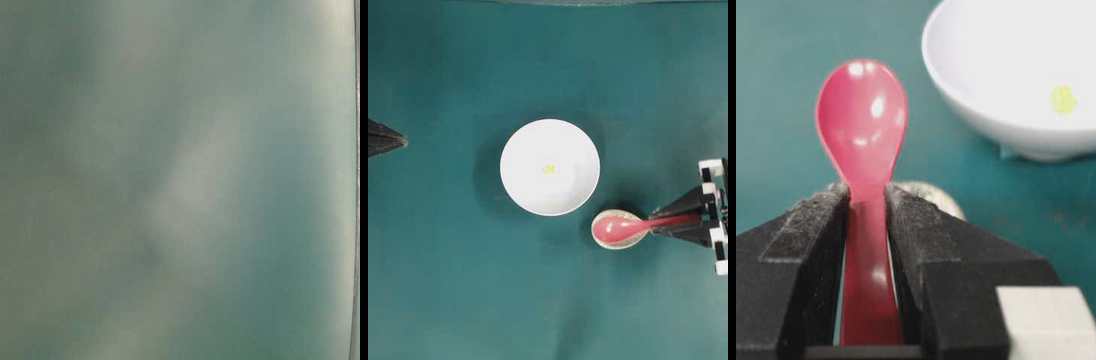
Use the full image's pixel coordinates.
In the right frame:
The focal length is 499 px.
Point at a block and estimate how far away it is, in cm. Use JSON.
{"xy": [1064, 99], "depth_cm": 32.1}
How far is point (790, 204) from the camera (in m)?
0.32
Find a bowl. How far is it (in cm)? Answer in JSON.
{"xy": [1017, 45], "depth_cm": 34.7}
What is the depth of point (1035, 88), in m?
0.34
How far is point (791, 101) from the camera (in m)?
0.39
